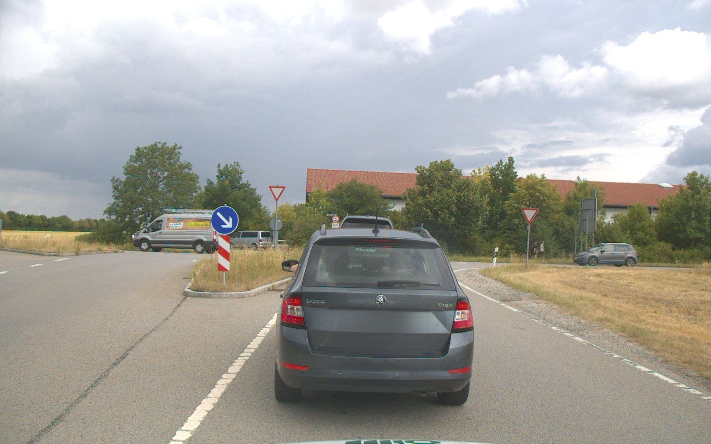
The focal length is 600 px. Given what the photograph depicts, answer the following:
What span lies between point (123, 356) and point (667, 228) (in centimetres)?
5906

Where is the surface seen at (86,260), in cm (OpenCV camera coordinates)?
(-1049, 153, 2280)

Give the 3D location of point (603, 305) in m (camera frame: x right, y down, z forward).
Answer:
(5.64, 1.93, 13.90)

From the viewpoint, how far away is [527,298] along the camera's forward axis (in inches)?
605

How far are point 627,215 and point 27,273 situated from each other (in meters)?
53.9

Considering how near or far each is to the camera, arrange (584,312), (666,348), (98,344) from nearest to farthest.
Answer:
1. (98,344)
2. (666,348)
3. (584,312)

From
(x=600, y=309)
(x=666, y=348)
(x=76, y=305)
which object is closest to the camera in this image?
(x=666, y=348)

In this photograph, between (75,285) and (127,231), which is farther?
(127,231)

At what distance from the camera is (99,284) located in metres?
14.4

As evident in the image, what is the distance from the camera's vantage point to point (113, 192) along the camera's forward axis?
50.0 meters

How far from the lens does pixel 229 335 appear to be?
8068 mm

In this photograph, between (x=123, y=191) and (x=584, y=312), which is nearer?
(x=584, y=312)

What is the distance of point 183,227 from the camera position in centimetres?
3840

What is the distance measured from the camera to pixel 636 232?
5615 centimetres

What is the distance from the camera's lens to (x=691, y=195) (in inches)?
2170

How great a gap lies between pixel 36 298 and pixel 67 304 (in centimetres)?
110

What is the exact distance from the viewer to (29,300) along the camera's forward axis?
37.1ft

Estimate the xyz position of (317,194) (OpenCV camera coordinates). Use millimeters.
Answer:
(-4571, -2383, 62778)

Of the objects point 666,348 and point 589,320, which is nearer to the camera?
point 666,348

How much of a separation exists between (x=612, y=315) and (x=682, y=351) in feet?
11.5

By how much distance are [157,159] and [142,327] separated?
149ft

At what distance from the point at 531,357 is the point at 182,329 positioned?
4752 millimetres

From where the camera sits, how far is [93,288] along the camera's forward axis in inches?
530
